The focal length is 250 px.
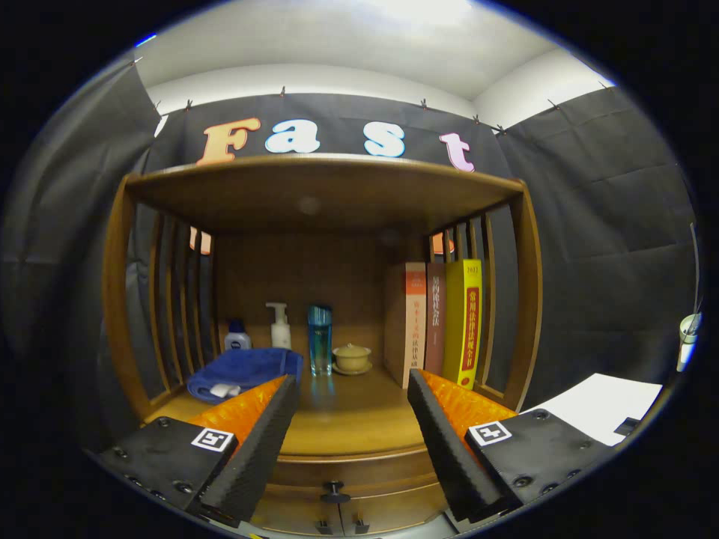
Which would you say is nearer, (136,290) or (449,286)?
(449,286)

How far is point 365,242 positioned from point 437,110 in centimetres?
121.7

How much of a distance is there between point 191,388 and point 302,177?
1.344 ft

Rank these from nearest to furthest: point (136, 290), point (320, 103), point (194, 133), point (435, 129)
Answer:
1. point (136, 290)
2. point (194, 133)
3. point (320, 103)
4. point (435, 129)

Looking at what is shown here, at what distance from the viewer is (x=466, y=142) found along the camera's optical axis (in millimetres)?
1099

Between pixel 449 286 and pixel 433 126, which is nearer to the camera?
pixel 449 286

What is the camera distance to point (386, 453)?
0.701ft

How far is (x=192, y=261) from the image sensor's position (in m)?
0.428

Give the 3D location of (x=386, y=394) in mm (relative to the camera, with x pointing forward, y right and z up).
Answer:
(394, 53, -261)

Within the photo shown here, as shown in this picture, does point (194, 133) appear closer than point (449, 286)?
No

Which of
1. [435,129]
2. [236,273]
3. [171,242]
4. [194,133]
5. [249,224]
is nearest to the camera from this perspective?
[171,242]

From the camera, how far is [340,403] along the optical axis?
14.09 inches

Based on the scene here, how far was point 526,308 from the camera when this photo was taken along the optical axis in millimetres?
279

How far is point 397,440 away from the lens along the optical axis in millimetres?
241

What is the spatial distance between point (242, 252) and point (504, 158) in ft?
4.857

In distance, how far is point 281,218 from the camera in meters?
0.447

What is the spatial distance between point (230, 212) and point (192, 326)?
27.4 cm

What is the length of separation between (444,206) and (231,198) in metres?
0.348

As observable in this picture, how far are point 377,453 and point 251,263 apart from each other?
1.708 feet

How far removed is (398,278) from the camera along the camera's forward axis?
477mm

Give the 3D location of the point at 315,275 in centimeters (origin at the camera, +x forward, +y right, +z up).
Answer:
(57.6, -10.4, -1.5)

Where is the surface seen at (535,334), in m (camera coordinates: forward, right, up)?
(0.256, 0.238, -0.095)

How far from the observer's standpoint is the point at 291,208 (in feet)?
1.292
